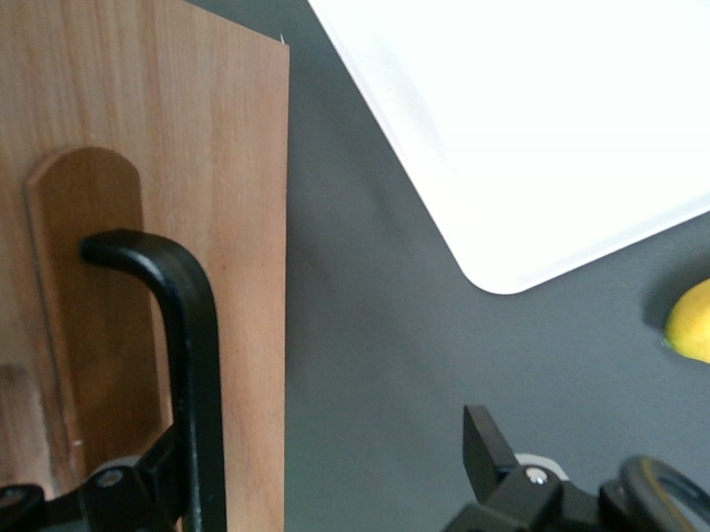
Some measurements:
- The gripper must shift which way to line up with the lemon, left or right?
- Should be right.
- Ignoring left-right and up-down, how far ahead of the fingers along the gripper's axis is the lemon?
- The lemon: 12.2 cm.
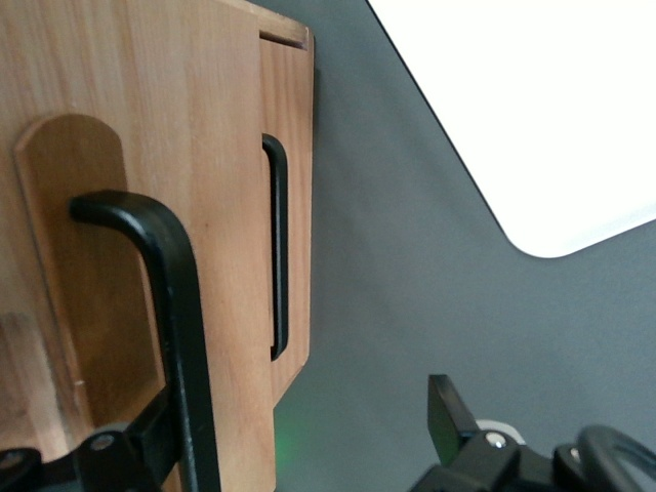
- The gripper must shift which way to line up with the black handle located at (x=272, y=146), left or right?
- Should be left.
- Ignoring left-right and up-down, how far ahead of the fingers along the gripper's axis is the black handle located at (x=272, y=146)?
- The black handle located at (x=272, y=146): 10.3 cm.
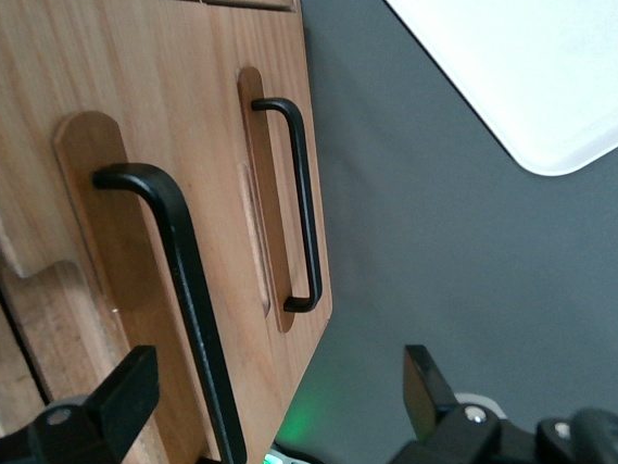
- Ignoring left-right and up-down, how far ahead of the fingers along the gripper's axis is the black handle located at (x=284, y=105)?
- The black handle located at (x=284, y=105): 13.6 cm.
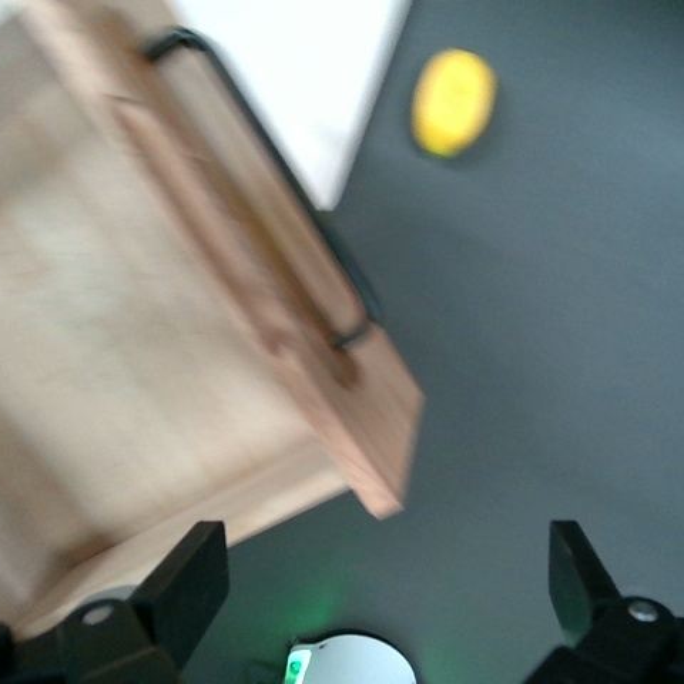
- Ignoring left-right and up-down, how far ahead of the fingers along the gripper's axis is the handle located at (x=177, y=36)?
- The handle located at (x=177, y=36): 10.4 cm.
